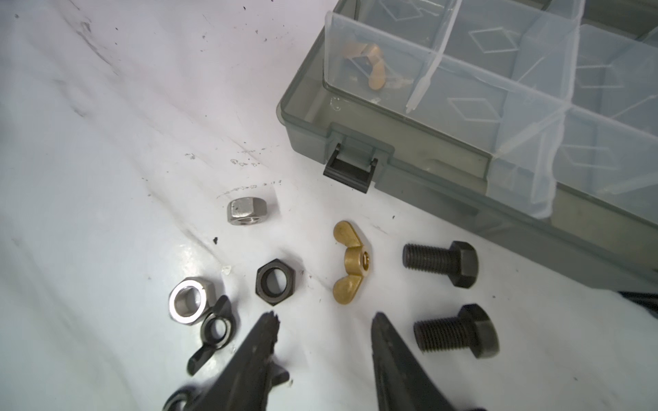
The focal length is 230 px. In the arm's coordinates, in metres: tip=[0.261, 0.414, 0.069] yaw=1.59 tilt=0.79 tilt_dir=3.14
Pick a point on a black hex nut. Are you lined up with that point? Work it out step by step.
Black hex nut: pixel (272, 297)
Spot straight below the gripper: (315, 307)
Gap right in the picture ~ -0.026 m
Gap up in the picture ~ 0.007 m
Picture right, in the arm's axes = (cos(yaw), sin(yaw)) = (cos(1.59), sin(1.59)) = (-0.019, 1.000)
Picture up, in the arm's axes = (-sin(yaw), cos(yaw)) = (-1.000, -0.019)
Move = gap right * picture right + gap up * picture up = -0.026 * (-0.019, 1.000) + 0.007 * (-1.000, -0.019) = (-0.007, -0.026) m
New position = tip + move = (0.261, 0.414) + (-0.007, -0.026) = (0.254, 0.388) m
Distance to move = sqrt((-0.007)**2 + (-0.026)**2) = 0.027 m
Lined up (within 0.02 m)? 0.027 >= 0.02, so no
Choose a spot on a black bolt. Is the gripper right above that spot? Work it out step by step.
Black bolt: pixel (467, 330)
Spot straight below the gripper: (315, 307)
Gap right in the picture ~ 0.087 m
Gap up in the picture ~ -0.010 m
Picture right, in the arm's axes = (cos(yaw), sin(yaw)) = (cos(1.59), sin(1.59)) = (-0.019, 1.000)
Picture up, in the arm's axes = (-sin(yaw), cos(yaw)) = (-1.000, -0.019)
Move = gap right * picture right + gap up * picture up = 0.087 * (-0.019, 1.000) + (-0.010) * (-1.000, -0.019) = (0.008, 0.087) m
New position = tip + move = (0.261, 0.414) + (0.008, 0.087) = (0.269, 0.501) m
Distance to move = sqrt(0.008**2 + 0.087**2) = 0.087 m
Lined up (within 0.02 m)? 0.087 >= 0.02, so no
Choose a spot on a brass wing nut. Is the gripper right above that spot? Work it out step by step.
Brass wing nut: pixel (357, 257)
Spot straight below the gripper: (315, 307)
Gap right in the picture ~ 0.027 m
Gap up in the picture ~ 0.028 m
Picture right, in the arm's axes = (cos(yaw), sin(yaw)) = (cos(1.59), sin(1.59)) = (-0.019, 1.000)
Picture up, in the arm's axes = (-sin(yaw), cos(yaw)) = (-1.000, -0.019)
Move = gap right * picture right + gap up * picture up = 0.027 * (-0.019, 1.000) + 0.028 * (-1.000, -0.019) = (-0.029, 0.026) m
New position = tip + move = (0.261, 0.414) + (-0.029, 0.026) = (0.232, 0.440) m
Distance to move = sqrt((-0.029)**2 + 0.026**2) = 0.039 m
Lined up (within 0.02 m)? 0.039 >= 0.02, so no
